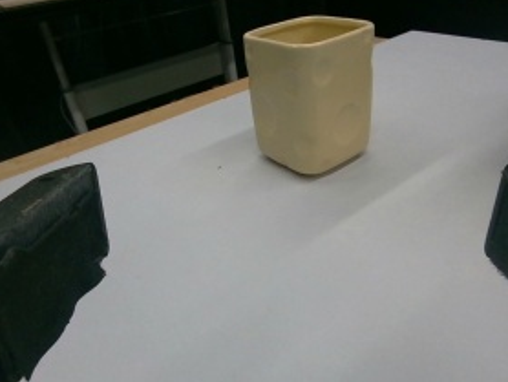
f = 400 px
(1) If you measured the cream square cup with a tape, what would you get along its longest side? A rough figure will do.
Solution: 14 centimeters
(2) I'm curious how wide the cream square cup is. A rough figure will do.
Solution: 10 centimeters
(3) From this vantage point, how far off is the cream square cup? A rough figure will do.
Solution: 27 centimeters
